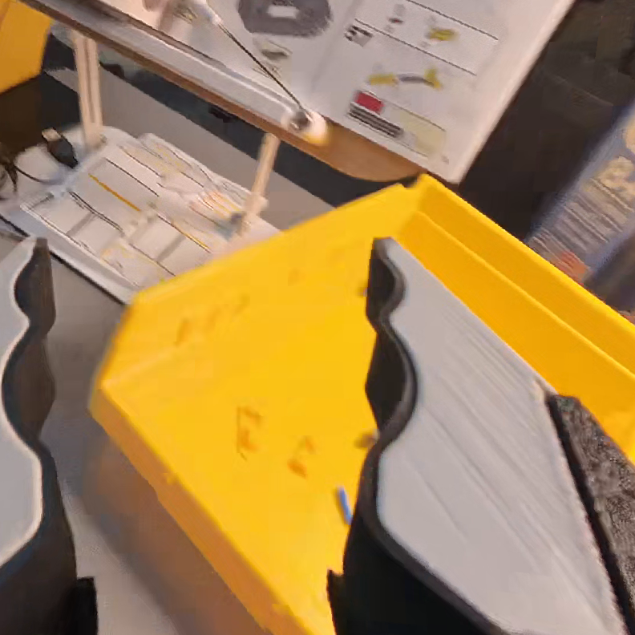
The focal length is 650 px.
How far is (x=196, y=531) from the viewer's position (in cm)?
30.2

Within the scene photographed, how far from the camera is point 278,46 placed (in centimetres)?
34.6

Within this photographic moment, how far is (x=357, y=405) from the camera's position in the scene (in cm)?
44.4

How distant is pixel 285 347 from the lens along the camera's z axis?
455 millimetres

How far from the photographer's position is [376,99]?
34.2 centimetres

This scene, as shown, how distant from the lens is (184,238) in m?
0.479

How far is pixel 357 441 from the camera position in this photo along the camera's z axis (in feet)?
1.384

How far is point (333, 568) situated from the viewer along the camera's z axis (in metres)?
0.356

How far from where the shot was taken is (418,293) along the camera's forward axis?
0.117 metres
